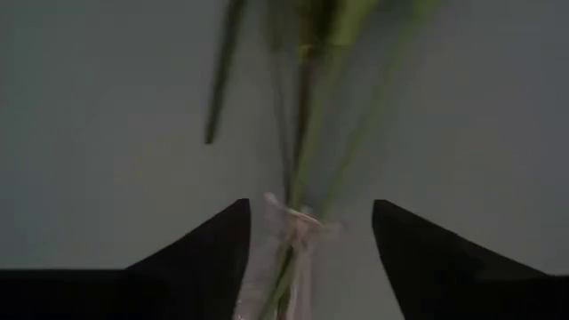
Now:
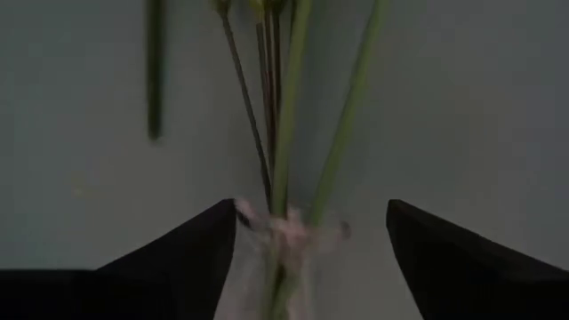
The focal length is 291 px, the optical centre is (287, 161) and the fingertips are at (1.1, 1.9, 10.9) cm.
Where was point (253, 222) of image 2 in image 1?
[275, 208]
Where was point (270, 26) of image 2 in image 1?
[306, 70]
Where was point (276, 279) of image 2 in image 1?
[285, 258]
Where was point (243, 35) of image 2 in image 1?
[289, 68]
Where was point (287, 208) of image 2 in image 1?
[300, 206]
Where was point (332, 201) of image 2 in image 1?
[338, 205]
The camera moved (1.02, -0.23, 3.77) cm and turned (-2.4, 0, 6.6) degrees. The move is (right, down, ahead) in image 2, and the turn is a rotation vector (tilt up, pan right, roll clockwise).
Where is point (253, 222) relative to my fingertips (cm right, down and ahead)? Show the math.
Match in image 1: (275, 208)
Lens distortion: small
Without the rotation = (275, 208) rotated by (2.4, 0, -6.6) degrees = (280, 197)
Disparity in x = 280 - 253 = 27 px
Pixels from centre = 280 - 287 = -7 px
Depth = (focal length · move right - pixels from centre · move ahead) / disparity = (291 · 1.02 - (-7) · 3.77) / 27 = (296.82 - (-26.39)) / 27 = 323.21 / 27 = 12.0 cm
Right of the camera = (x - centre x) · depth / focal length = (253 - 287) · 12.0 / 291 = -1.4 cm
Down from the camera = (y - centre y) · depth / focal length = (222 - 161) · 12.0 / 291 = 2.5 cm
From the fingertips = (right, down, depth) - fingertips = (-1.4, 2.5, 12.0) - (1.1, 1.9, 10.9) = (-2.5, 0.6, 1.1) cm
Between the fingers? maybe
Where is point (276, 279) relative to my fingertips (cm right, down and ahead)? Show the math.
Match in image 1: (285, 258)
Lens distortion: small
Without the rotation = (285, 258) rotated by (2.4, 0, -6.6) degrees = (295, 244)
Disparity in y = 244 - 279 = -35 px
Pixels from centre = 244 - 161 = 83 px
Depth = (focal length · move down - pixels from centre · move ahead) / disparity = (291 · (-0.23) - 83 · 3.77) / (-35) = (-66.93 - 312.91) / (-35) = -379.84 / (-35) = 10.9 cm
Right of the camera = (x - centre x) · depth / focal length = (276 - 287) · 10.9 / 291 = -0.4 cm
Down from the camera = (y - centre y) · depth / focal length = (279 - 161) · 10.9 / 291 = 4.4 cm
From the fingertips = (right, down, depth) - fingertips = (-0.4, 4.4, 10.9) - (1.1, 1.9, 10.9) = (-1.5, 2.5, 0.0) cm
Between the fingers? no
